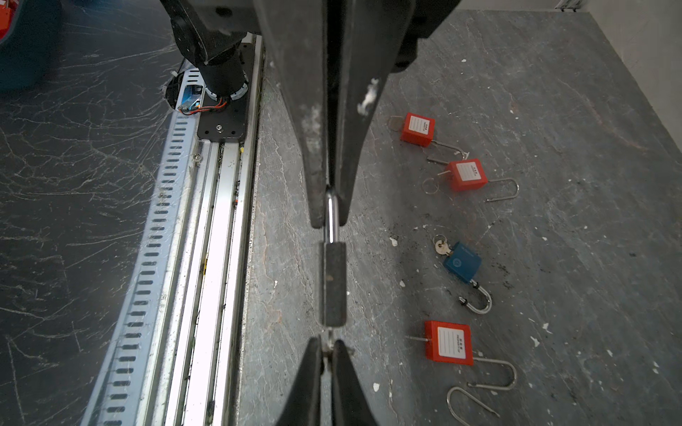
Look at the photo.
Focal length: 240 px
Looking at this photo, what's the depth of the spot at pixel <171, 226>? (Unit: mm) about 318 mm
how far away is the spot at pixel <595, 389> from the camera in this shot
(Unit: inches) about 11 in
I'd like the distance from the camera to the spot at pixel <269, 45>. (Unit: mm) about 76 mm
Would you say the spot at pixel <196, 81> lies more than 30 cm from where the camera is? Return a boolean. true
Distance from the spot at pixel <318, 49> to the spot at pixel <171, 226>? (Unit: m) about 0.32 m
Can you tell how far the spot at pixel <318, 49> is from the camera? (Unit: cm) about 8 cm
